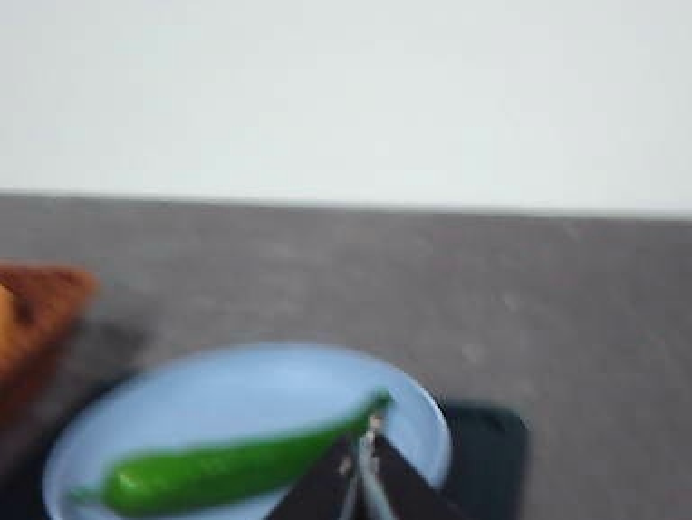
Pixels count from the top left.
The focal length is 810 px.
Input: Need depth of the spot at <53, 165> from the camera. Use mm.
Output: 892
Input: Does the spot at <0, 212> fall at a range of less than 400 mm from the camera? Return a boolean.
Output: false
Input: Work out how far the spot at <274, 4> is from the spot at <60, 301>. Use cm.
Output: 36.4
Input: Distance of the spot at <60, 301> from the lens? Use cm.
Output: 52.5
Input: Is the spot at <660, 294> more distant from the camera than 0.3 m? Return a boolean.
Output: true
